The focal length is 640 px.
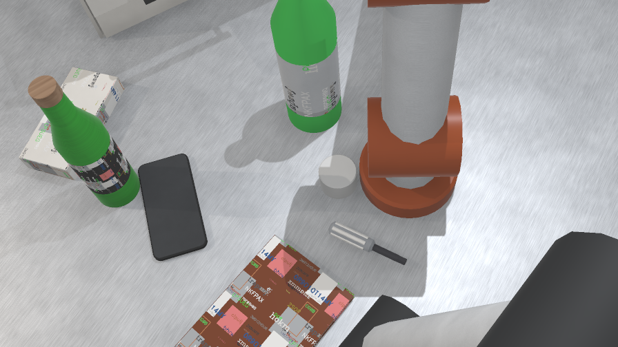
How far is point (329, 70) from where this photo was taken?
0.776 m

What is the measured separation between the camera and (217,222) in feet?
2.721

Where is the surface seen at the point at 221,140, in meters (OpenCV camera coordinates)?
(-0.122, -0.047, 0.889)

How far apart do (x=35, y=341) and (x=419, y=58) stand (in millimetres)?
562

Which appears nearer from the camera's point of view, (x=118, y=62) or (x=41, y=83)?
(x=41, y=83)

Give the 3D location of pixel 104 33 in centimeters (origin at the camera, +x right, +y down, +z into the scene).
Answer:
(-31.3, -21.5, 97.6)

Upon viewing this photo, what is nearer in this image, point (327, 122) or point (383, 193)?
point (383, 193)

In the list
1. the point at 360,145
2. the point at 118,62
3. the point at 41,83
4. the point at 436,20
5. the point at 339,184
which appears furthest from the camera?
the point at 118,62

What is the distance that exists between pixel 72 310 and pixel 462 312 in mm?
566

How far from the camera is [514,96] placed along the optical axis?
88.3 cm

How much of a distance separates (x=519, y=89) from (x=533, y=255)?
24.5 cm

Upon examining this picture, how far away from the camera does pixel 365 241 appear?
0.781 meters

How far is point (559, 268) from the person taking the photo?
0.280 metres

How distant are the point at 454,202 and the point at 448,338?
1.521 feet

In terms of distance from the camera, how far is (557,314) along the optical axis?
0.262m

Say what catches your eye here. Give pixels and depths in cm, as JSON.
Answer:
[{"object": "phone", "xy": [172, 207], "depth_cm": 83.5}, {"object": "screwdriver", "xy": [361, 241], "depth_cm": 78.1}, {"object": "bottle", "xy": [85, 145], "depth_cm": 72.6}]

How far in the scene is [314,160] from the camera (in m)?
0.861

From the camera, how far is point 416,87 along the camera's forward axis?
635 mm
